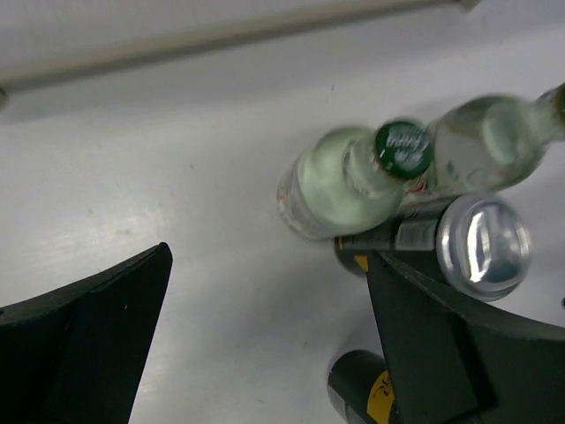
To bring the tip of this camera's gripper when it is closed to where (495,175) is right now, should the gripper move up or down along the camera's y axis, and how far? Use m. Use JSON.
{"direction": "up", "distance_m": 0.041}

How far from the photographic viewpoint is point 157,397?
268 mm

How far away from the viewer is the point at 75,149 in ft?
0.918

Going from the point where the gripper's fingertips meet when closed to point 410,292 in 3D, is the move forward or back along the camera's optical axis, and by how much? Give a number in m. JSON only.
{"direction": "back", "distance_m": 0.049}

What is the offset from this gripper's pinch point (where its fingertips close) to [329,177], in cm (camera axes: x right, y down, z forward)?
(3.2, -3.7, 3.4)

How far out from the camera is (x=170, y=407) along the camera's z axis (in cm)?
26.9

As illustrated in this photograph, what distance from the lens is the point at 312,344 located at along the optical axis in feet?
0.966

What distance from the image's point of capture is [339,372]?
27.6 cm

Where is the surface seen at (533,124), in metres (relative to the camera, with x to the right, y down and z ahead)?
(0.138, -0.049, 0.187)

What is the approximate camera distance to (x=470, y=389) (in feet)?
0.226

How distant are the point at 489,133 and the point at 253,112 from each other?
0.618 ft

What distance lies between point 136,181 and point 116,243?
5.3 cm

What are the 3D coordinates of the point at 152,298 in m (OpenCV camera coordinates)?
(-0.048, 0.031, 0.129)

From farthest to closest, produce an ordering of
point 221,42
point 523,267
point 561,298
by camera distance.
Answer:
1. point 561,298
2. point 221,42
3. point 523,267

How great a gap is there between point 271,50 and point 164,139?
129 millimetres

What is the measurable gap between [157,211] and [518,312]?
1.148 ft

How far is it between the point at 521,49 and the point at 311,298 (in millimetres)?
350

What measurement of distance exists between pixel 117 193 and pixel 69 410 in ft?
0.744

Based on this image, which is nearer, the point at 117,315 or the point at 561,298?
the point at 117,315

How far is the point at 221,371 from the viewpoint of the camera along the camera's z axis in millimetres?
279

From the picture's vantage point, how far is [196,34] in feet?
0.815

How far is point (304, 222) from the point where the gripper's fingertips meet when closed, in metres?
0.081

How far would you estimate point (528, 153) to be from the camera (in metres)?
0.191

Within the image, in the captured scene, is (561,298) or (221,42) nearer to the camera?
(221,42)

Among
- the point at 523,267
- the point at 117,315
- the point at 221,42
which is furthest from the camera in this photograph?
the point at 221,42

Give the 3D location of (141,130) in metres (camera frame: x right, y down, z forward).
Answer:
(-0.118, -0.071, 0.291)
